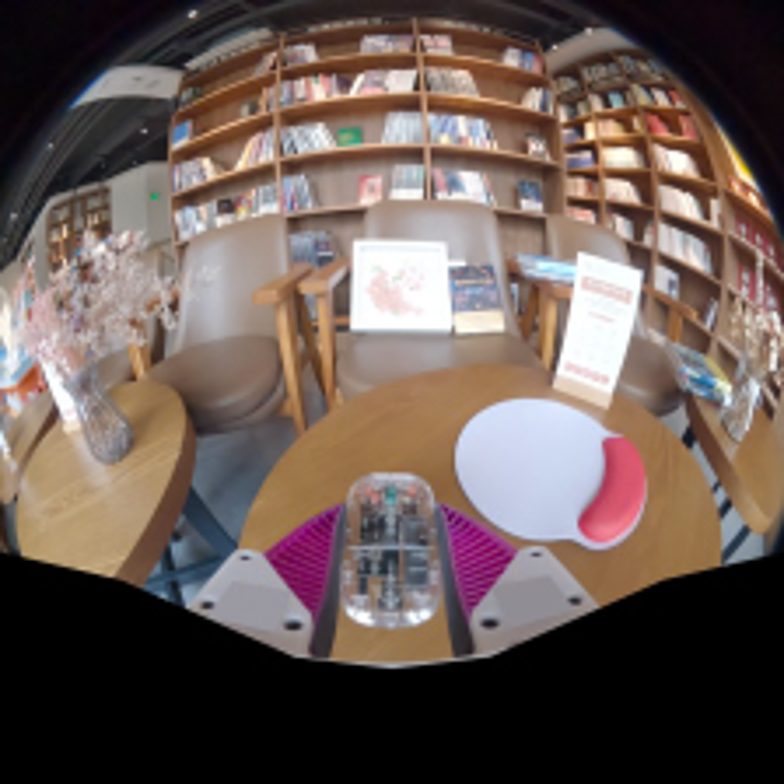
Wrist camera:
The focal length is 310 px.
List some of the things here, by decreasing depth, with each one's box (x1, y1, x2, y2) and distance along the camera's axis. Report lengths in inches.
1. dark blue book: [518, 178, 542, 210], 61.6 in
2. dark blue book: [444, 172, 466, 196], 57.7 in
3. white sign card: [350, 238, 452, 332], 34.7 in
4. brown leather chair: [147, 214, 312, 434], 31.7 in
5. brown leather chair: [301, 200, 542, 406], 29.3 in
6. brown leather chair: [546, 214, 682, 416], 26.2 in
7. white sign card: [553, 252, 640, 406], 13.8 in
8. white mouse pad: [455, 399, 648, 550], 12.2 in

